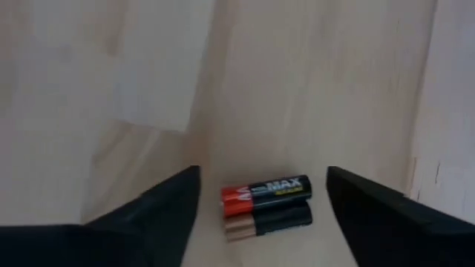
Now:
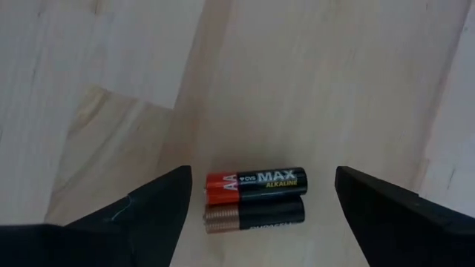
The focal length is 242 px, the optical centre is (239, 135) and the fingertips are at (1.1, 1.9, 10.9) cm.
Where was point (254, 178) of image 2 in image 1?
[264, 188]
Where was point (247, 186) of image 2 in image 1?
[259, 195]
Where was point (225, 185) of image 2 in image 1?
[239, 196]
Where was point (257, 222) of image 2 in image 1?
[271, 228]
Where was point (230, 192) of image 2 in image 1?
[244, 202]
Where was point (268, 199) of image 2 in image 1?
[278, 205]
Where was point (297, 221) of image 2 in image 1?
[306, 223]
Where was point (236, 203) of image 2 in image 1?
[250, 212]
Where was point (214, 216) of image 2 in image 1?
[232, 225]
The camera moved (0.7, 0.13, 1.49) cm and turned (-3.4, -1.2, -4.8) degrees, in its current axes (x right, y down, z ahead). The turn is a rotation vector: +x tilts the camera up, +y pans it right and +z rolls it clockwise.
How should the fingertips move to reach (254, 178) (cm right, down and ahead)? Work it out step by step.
Match in image 1: (264, 188)
Lens distortion: small
Without the rotation = (264, 188) rotated by (3.4, 1.2, 4.8) degrees = (265, 175)
Shift in x = 265 - 254 = 11 px
Pixels from centre = 265 - 239 = 26 px
Depth = (focal length × move right - pixels from centre × move ahead) / shift = (242 × 0.7 - 26 × 1.49) / 11 = (169.4 - 38.74) / 11 = 130.66 / 11 = 11.9 cm
Right of the camera = (x - centre x) × depth / focal length = (254 - 239) × 11.9 / 242 = 0.7 cm
Down from the camera = (y - centre y) × depth / focal length = (178 - 135) × 11.9 / 242 = 2.1 cm
Offset = (right, down, depth) - fingertips = (0.7, 2.1, 11.9) - (1.1, 1.9, 10.9) = (-0.4, 0.2, 1.0) cm
If I closed now, would that point be between the fingertips? maybe
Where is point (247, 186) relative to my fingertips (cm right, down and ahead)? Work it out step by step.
Match in image 1: (259, 195)
Lens distortion: small
Without the rotation = (259, 195) rotated by (3.4, 1.2, 4.8) degrees = (259, 182)
Shift in x = 259 - 247 = 12 px
Pixels from centre = 259 - 239 = 20 px
Depth = (focal length × move right - pixels from centre × move ahead) / shift = (242 × 0.7 - 20 × 1.49) / 12 = (169.4 - 29.8) / 12 = 139.6 / 12 = 11.6 cm
Right of the camera = (x - centre x) × depth / focal length = (247 - 239) × 11.6 / 242 = 0.4 cm
Down from the camera = (y - centre y) × depth / focal length = (186 - 135) × 11.6 / 242 = 2.4 cm
Offset = (right, down, depth) - fingertips = (0.4, 2.4, 11.6) - (1.1, 1.9, 10.9) = (-0.7, 0.5, 0.7) cm
If I closed now, would that point be between the fingertips? yes
